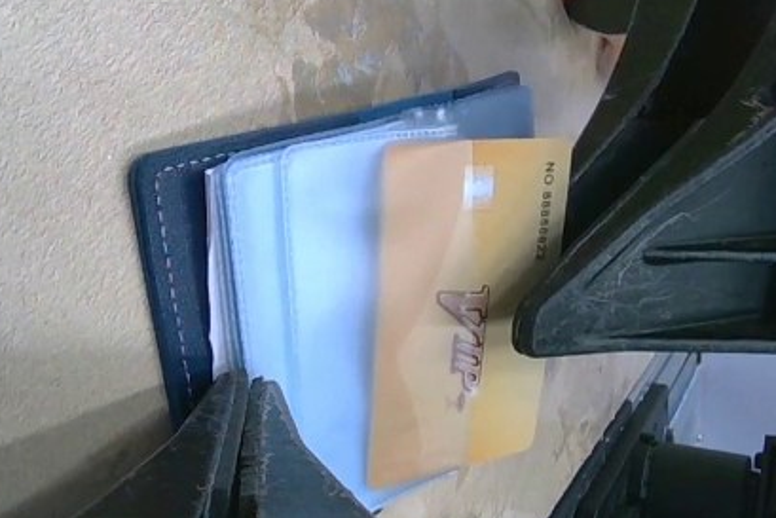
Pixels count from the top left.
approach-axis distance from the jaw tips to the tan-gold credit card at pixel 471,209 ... 4.1 centimeters
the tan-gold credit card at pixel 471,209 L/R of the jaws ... right
